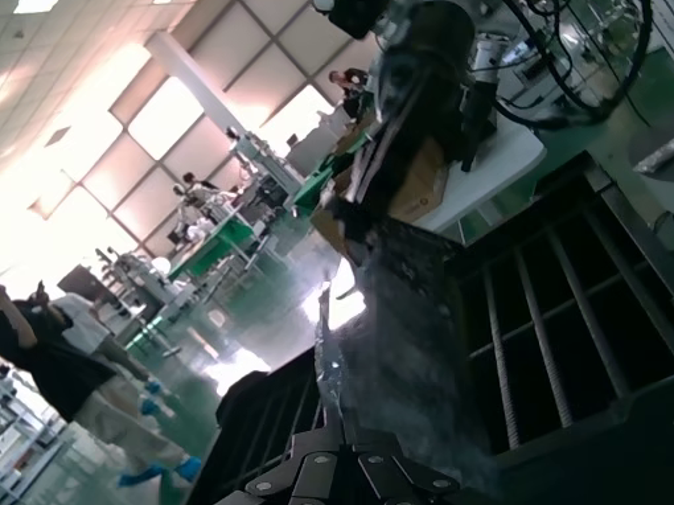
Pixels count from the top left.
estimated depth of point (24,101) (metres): 5.91
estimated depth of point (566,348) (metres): 0.41
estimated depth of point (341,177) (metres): 1.46
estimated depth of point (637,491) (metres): 0.30
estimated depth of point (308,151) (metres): 7.21
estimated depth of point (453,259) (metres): 0.61
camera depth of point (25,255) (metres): 7.16
